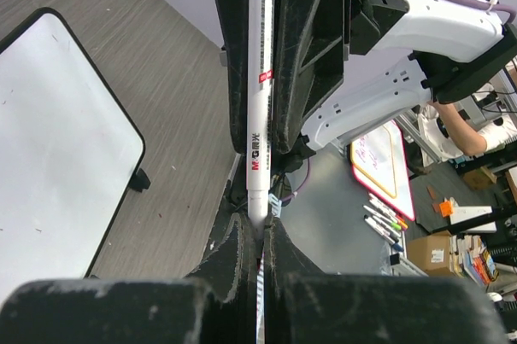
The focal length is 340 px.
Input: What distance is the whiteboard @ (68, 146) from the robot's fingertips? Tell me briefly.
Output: The whiteboard @ (68, 146) lies roughly 11.3 inches from the fingertips.
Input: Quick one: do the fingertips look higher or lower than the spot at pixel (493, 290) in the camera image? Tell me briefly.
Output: The fingertips are higher in the camera image.
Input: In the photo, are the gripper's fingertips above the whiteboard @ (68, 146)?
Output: No.
